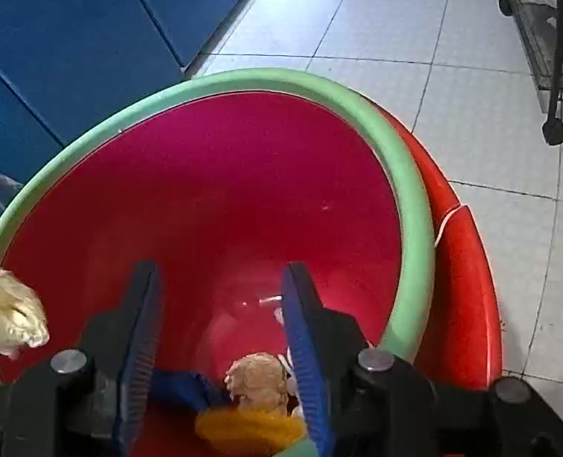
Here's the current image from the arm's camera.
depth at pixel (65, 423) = 6.7cm
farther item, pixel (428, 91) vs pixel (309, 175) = pixel (428, 91)
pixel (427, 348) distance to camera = 21.9cm
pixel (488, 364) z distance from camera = 18.1cm
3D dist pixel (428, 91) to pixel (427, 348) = 79.7cm
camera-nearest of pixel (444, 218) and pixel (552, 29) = pixel (444, 218)
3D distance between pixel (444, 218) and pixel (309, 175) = 11.3cm
